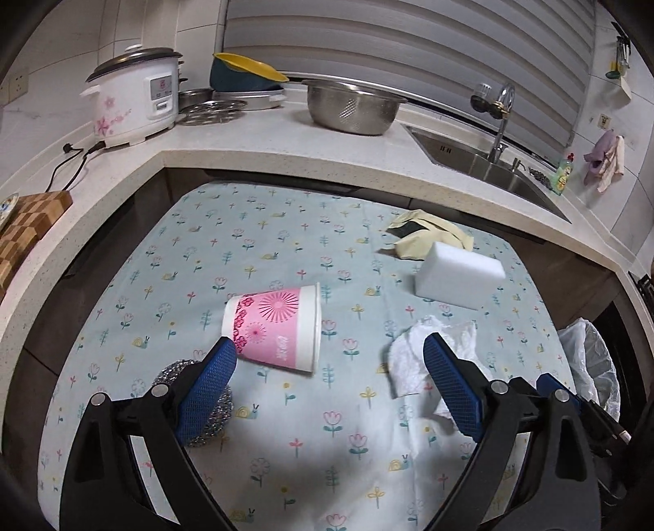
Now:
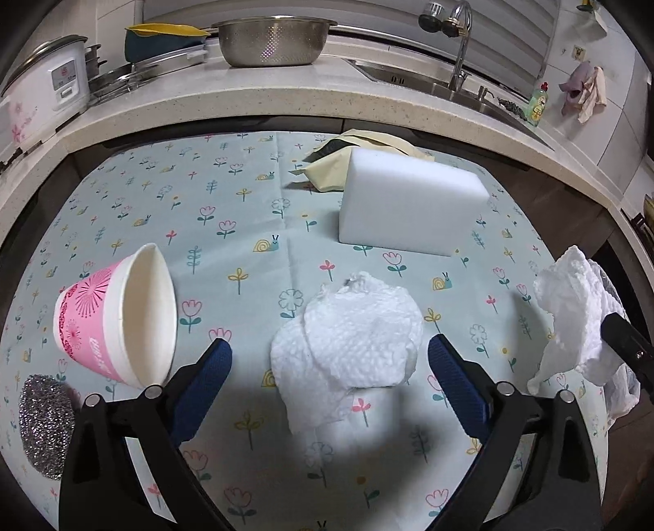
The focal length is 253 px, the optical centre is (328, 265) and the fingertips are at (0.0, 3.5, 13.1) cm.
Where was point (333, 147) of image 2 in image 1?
[410, 227]
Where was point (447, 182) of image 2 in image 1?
[482, 267]
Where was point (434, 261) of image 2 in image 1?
[468, 312]
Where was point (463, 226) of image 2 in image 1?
[487, 293]
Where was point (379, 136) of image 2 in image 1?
[440, 221]
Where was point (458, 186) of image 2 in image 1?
[487, 270]
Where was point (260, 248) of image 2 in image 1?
[369, 293]
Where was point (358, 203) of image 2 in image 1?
[433, 276]
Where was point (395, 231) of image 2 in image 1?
[449, 293]
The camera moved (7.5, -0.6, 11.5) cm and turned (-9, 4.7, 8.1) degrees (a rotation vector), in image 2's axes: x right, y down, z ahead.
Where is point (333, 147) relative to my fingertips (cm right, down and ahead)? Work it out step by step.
In image 1: (410, 227)
Lens distortion: too large to triangulate
Depth by eye ≈ 24.0 cm
Right of the camera ≈ 0.5 cm
Down from the camera ≈ -12.1 cm
From the fingertips = (right, down, depth) - fingertips = (0.5, -12.1, 24.0) - (0.0, 3.5, 13.1) = (0.5, -15.6, 10.9) cm
Would closing now pinch that exact spot? no
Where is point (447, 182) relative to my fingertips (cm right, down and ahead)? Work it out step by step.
In image 1: (482, 267)
Lens distortion: too large to triangulate
Depth by eye ≈ 14.8 cm
Right of the camera ≈ 8.0 cm
Down from the camera ≈ -5.5 cm
From the fingertips = (right, down, depth) - fingertips = (8.0, -5.5, 14.8) - (0.0, 3.5, 13.1) = (8.0, -9.0, 1.7) cm
Would closing now pinch that exact spot? no
